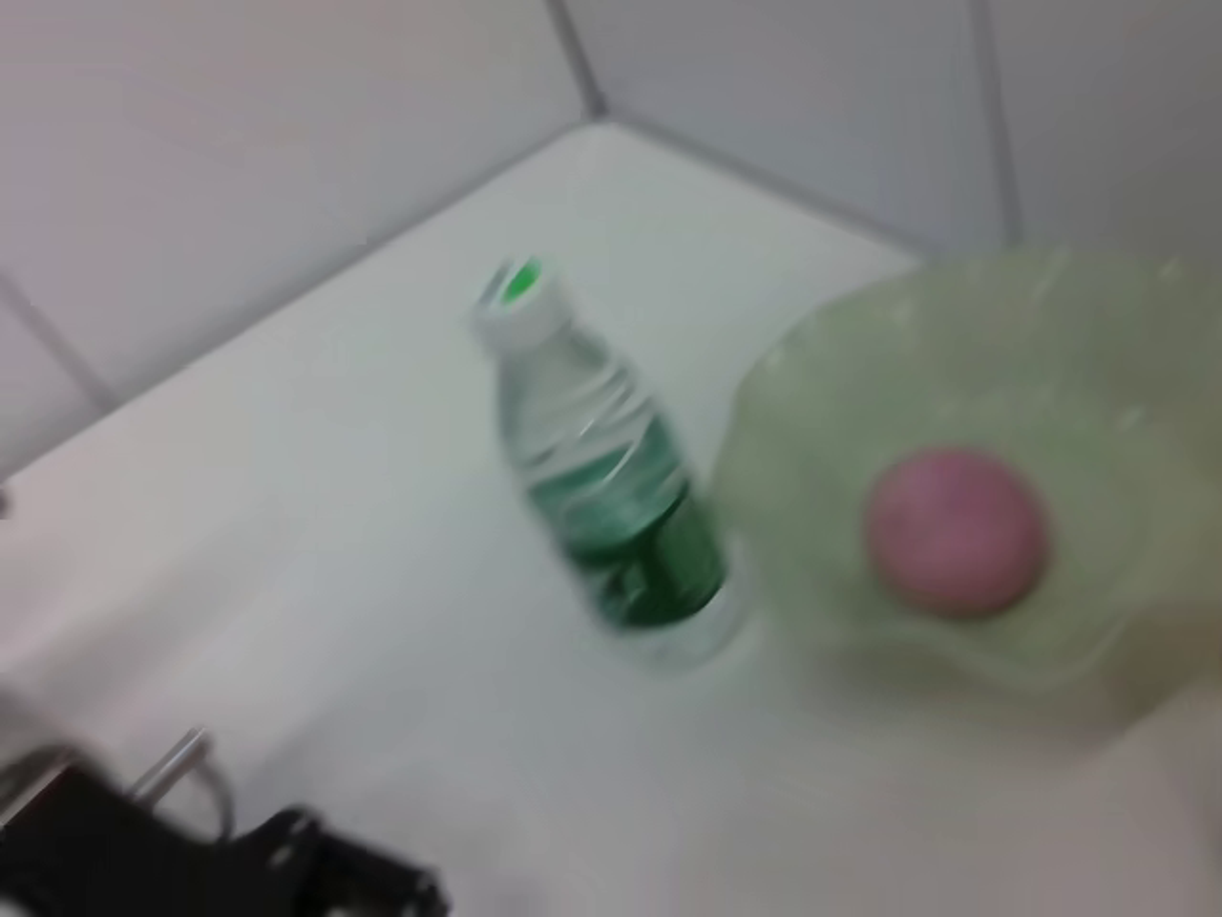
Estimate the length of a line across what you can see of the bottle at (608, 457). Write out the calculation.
True span ~ 5.7 cm
Opposite edges: (525, 501), (671, 424)
Span in the image = sqrt((671 - 525)**2 + (501 - 424)**2) = 165 px
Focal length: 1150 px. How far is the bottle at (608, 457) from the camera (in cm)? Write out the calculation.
Depth = focal length * true span / span in the image = 1150 * 5.7 / 165 = 39.7 cm
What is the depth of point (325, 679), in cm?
51.7
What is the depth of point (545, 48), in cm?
80.0
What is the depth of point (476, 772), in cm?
45.3
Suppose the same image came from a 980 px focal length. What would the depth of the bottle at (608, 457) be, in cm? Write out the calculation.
Depth = focal length * true span / span in the image = 980 * 5.7 / 165 = 33.9 cm
